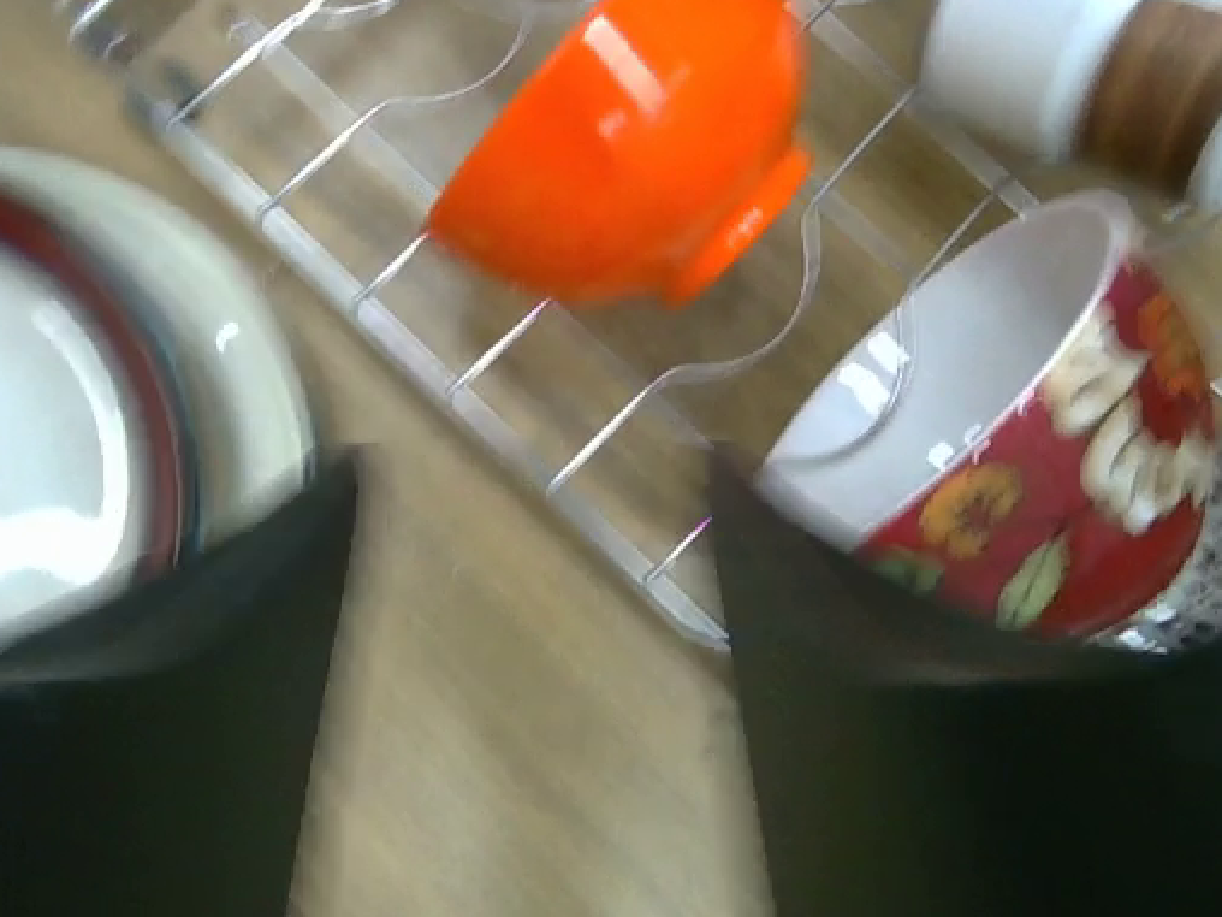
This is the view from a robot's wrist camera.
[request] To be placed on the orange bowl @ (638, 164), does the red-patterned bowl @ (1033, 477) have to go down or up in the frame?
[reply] Up.
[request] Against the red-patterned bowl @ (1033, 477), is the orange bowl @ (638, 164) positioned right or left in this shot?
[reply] Left.
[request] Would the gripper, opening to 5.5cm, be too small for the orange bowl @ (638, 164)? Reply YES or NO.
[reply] YES.
